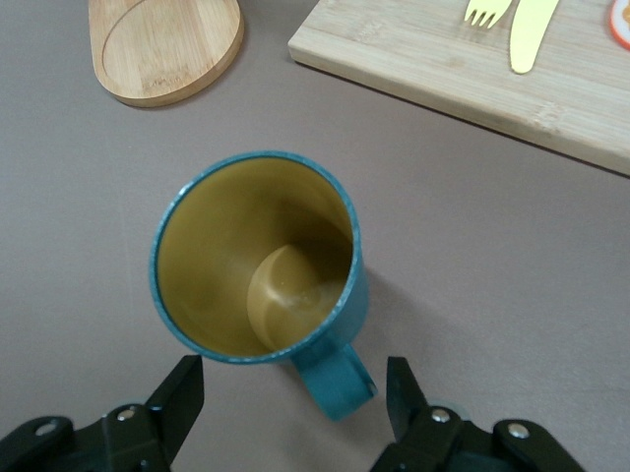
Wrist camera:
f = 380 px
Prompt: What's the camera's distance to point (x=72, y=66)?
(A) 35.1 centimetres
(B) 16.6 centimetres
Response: (A) 35.1 centimetres

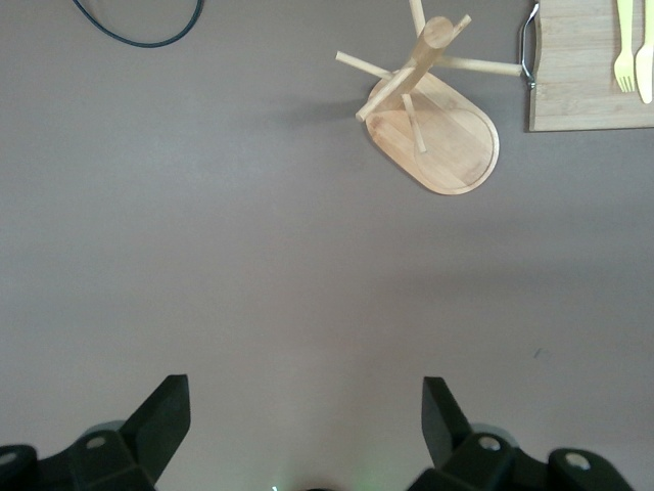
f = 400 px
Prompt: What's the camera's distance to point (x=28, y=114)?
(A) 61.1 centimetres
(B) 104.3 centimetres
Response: (A) 61.1 centimetres

